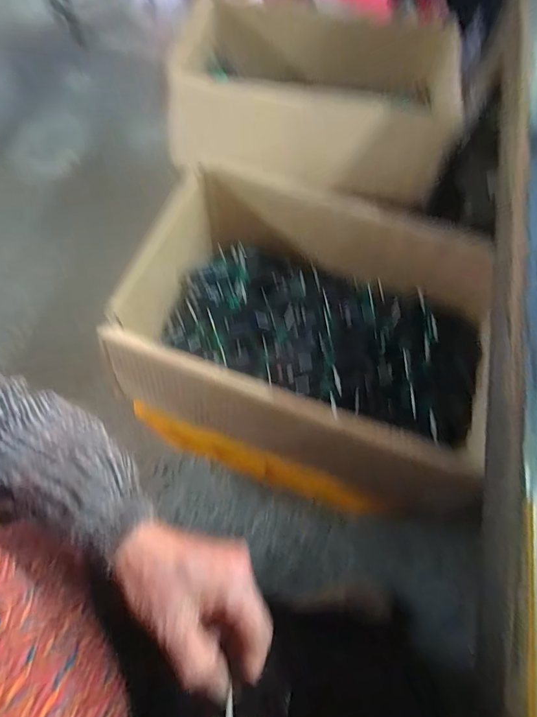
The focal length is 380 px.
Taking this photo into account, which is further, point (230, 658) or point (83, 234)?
point (83, 234)

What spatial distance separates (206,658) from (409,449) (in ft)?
0.810

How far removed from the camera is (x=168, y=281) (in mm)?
556

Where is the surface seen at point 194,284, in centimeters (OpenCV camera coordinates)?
(-10.5, -10.4, 53.4)

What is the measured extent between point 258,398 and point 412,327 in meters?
0.265

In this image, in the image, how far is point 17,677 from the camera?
19.4cm

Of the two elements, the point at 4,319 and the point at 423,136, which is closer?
the point at 423,136

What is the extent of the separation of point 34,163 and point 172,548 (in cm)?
139.6

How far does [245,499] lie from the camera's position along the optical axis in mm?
819

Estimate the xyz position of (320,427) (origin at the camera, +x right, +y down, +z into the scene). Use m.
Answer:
(0.053, 0.071, 0.387)

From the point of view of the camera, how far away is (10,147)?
1215 mm

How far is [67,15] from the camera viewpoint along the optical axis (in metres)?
1.522

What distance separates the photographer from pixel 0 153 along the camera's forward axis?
1.215 meters

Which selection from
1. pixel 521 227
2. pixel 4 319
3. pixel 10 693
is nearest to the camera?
pixel 10 693

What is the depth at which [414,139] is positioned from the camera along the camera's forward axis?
579mm

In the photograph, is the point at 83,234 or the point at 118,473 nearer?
the point at 118,473

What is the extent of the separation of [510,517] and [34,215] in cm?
140.5

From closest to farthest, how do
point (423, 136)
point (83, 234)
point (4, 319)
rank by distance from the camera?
1. point (423, 136)
2. point (4, 319)
3. point (83, 234)

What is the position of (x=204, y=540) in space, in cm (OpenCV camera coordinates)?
(-4.4, 12.5, 25.6)

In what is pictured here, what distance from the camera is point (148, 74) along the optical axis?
1508 mm

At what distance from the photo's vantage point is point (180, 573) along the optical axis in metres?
0.239

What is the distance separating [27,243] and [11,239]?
0.156ft

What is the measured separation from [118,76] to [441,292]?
5.500 ft
